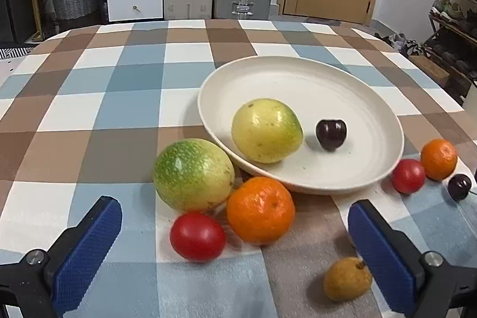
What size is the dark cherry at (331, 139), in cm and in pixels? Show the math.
Actual size ≈ 2.9 cm
Endpoints: (331, 119), (331, 152)
Size in pixels = 152 - 119 = 33 px
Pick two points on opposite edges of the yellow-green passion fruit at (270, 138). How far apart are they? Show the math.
Actual size ≈ 4.9 cm
Endpoints: (248, 102), (283, 159)
Size in pixels = √((283 - 248)² + (159 - 102)²) = 67 px
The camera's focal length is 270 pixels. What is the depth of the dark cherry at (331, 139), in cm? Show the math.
Depth = focal length × actual size / size in pixels = 270 × 2.9 / 33 = 23.7 cm
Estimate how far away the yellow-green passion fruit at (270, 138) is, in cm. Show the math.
Depth = focal length × actual size / size in pixels = 270 × 4.9 / 67 = 19.7 cm
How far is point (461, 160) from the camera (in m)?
0.236
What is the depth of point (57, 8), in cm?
135.0
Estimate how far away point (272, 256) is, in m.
0.157
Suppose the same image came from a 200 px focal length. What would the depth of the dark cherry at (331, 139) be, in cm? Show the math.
Depth = focal length × actual size / size in pixels = 200 × 2.9 / 33 = 17.6 cm
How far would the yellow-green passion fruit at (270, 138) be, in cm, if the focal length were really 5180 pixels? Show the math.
Depth = focal length × actual size / size in pixels = 5180 × 4.9 / 67 = 378.8 cm
